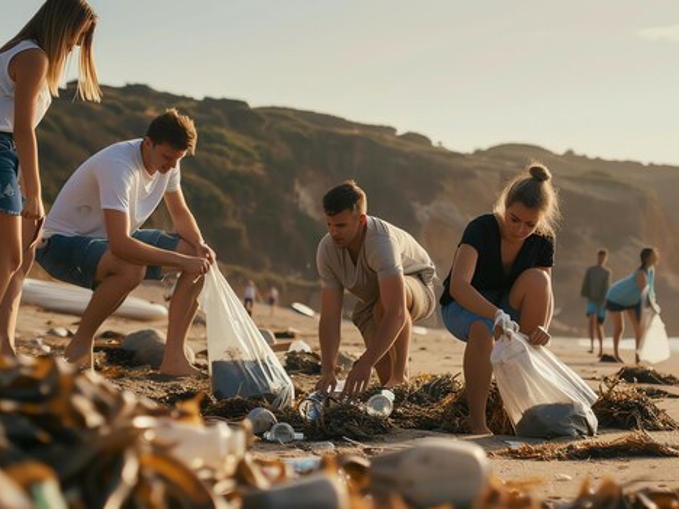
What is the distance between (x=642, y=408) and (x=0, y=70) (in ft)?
12.0

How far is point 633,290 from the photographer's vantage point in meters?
14.7

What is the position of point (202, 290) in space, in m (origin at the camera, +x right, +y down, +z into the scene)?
(-0.77, 0.20, 6.47)

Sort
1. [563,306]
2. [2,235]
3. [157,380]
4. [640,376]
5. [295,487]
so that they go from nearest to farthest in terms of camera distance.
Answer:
[295,487]
[2,235]
[157,380]
[640,376]
[563,306]

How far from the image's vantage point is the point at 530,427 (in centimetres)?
550

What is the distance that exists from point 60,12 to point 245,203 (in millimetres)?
42575

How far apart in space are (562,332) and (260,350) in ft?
131

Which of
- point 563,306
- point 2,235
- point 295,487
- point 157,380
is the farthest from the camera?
point 563,306

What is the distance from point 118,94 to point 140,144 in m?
55.1

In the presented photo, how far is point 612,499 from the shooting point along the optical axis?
115 inches

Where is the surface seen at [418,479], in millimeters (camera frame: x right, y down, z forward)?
(187, 532, 2751)

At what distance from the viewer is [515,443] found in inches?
209

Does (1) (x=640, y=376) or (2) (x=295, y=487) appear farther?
(1) (x=640, y=376)

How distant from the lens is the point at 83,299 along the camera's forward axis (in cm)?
1268

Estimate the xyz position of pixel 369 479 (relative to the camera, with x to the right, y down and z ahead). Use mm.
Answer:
(75, 565, 2918)

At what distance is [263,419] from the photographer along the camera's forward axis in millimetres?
5166

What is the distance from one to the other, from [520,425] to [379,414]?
67 cm

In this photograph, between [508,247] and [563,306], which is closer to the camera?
[508,247]

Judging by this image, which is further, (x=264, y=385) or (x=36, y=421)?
(x=264, y=385)

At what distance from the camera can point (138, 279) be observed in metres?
6.48

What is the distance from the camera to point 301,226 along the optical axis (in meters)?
47.7

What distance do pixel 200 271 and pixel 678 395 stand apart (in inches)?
151

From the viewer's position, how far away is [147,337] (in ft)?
26.7
